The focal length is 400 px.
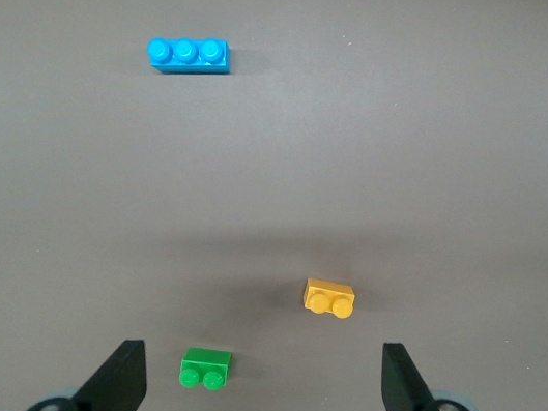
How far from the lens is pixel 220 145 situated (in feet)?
1.79

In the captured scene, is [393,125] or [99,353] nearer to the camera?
[393,125]

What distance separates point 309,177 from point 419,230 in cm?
17.0

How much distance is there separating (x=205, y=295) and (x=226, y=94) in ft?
0.92

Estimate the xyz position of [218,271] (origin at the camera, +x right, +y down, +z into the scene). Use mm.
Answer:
(-78, 93, 567)

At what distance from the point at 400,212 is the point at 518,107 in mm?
214

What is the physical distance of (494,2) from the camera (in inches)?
20.09

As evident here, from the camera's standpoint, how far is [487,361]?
57.4cm

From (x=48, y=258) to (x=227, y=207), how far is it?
0.856 feet

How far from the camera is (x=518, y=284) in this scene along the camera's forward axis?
558 mm

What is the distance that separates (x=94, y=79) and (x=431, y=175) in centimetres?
47.1

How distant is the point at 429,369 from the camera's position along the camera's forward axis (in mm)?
578

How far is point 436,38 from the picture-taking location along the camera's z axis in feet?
1.70

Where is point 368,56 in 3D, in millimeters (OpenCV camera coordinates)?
(125, -198, 524)

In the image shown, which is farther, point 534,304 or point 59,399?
point 534,304

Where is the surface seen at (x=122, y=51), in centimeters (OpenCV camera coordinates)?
(-19.9, -20.3, 53.1)

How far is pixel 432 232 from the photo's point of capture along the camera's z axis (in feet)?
1.81

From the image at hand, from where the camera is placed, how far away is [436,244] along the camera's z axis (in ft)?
1.82

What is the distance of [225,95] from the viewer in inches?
21.09

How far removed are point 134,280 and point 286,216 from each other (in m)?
0.23

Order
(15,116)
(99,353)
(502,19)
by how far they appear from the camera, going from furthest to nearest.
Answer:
1. (99,353)
2. (15,116)
3. (502,19)

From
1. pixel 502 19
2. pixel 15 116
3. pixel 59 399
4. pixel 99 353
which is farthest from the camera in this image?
pixel 99 353
